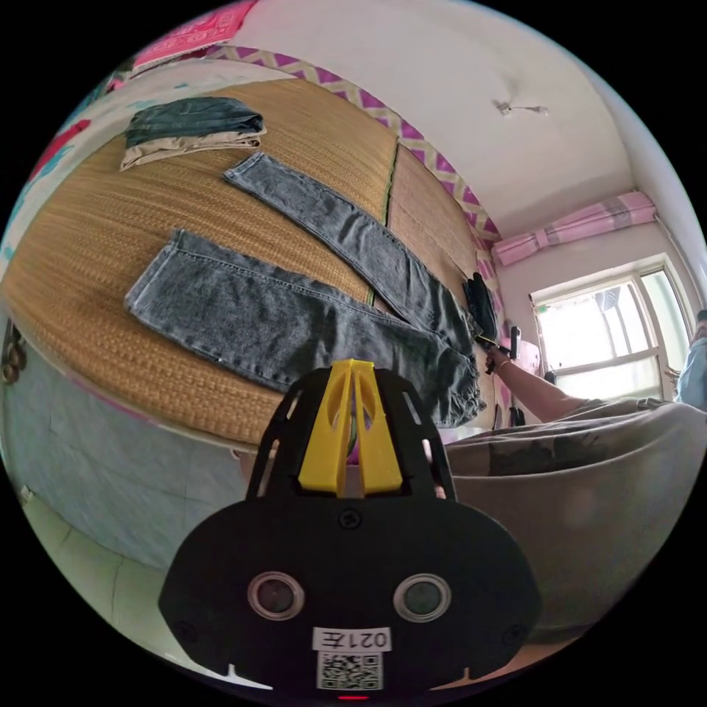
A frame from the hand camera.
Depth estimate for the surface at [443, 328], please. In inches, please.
Somewhere near 25.4 inches.

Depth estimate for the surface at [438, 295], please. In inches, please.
Somewhere near 26.6 inches.

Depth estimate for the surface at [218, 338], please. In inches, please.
Somewhere near 10.2 inches.

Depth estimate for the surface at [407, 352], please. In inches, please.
Somewhere near 20.9 inches.

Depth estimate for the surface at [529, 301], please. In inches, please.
Somewhere near 56.3 inches.

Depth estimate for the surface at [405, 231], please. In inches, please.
Somewhere near 26.6 inches.

